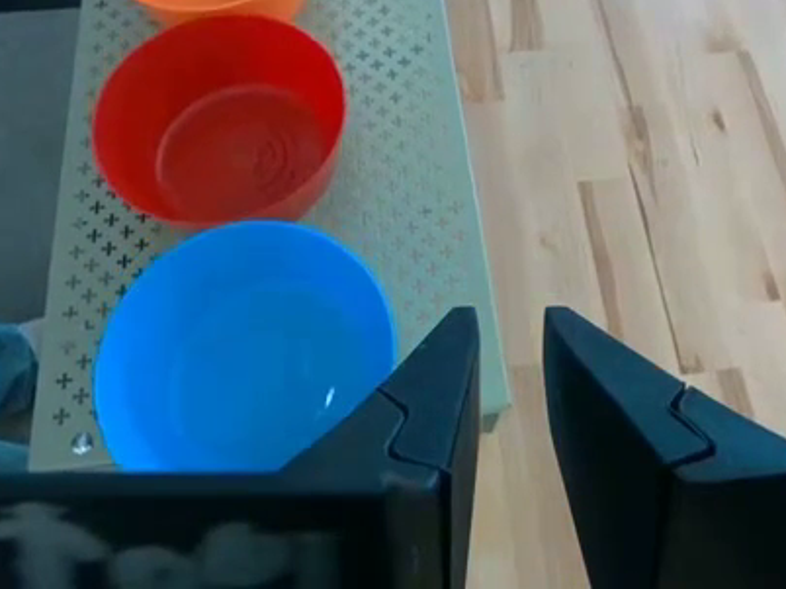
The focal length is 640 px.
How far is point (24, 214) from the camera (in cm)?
133.4
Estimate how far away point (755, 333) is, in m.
0.452
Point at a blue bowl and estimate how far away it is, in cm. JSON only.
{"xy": [247, 351], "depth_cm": 28.9}
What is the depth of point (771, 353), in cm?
44.7
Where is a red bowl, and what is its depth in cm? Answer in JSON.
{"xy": [221, 100], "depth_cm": 34.8}
